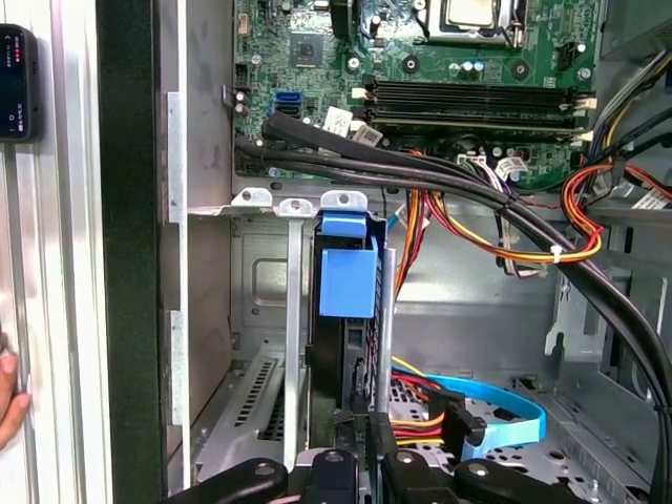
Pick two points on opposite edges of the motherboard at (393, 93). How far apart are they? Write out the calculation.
True size ~ 23.6 cm
Edge pixels: (235, 93), (591, 93)
Size in the image = 591 - 235 = 356 px
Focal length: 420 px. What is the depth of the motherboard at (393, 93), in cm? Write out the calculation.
Depth = focal length * true size / size in the image = 420 * 23.6 / 356 = 27.8 cm
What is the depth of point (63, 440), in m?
0.338
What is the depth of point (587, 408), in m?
0.276
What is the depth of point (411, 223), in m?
0.243
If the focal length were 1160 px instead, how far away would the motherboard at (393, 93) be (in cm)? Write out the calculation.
Depth = focal length * true size / size in the image = 1160 * 23.6 / 356 = 76.9 cm
